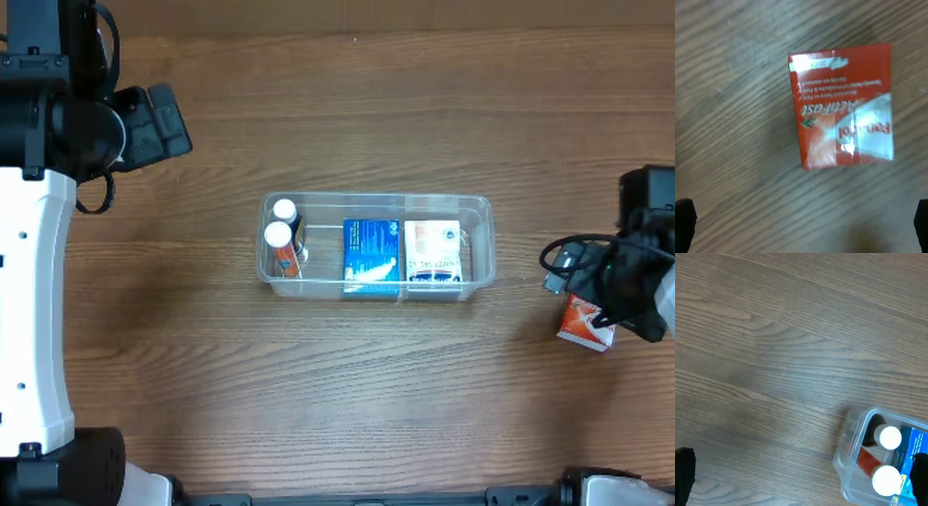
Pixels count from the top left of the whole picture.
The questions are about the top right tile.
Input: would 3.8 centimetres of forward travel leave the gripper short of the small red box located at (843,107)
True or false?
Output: true
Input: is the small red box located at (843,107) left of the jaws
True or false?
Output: false
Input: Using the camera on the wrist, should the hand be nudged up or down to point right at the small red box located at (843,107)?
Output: up
